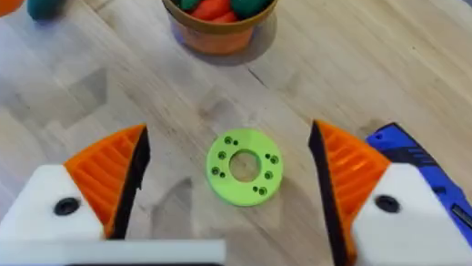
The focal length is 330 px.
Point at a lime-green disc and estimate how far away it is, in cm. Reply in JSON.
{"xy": [245, 167], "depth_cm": 39.0}
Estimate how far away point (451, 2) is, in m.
0.486
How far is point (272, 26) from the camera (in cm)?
45.4
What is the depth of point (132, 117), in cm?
40.3
